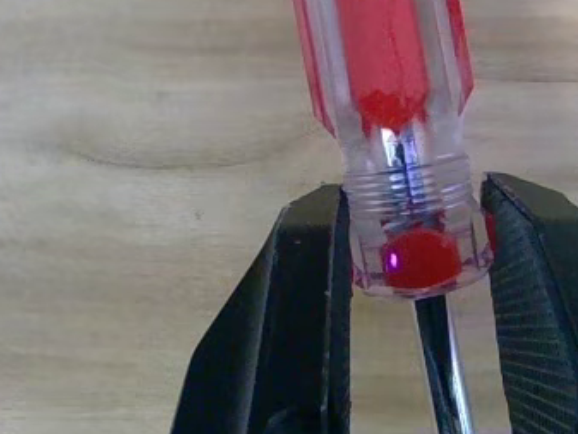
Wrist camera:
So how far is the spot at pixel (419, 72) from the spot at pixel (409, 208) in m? Roughly 0.019 meters in a straight line.
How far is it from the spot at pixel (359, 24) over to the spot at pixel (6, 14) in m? 0.071 meters
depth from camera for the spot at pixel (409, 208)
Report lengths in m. 0.095 meters from the camera.
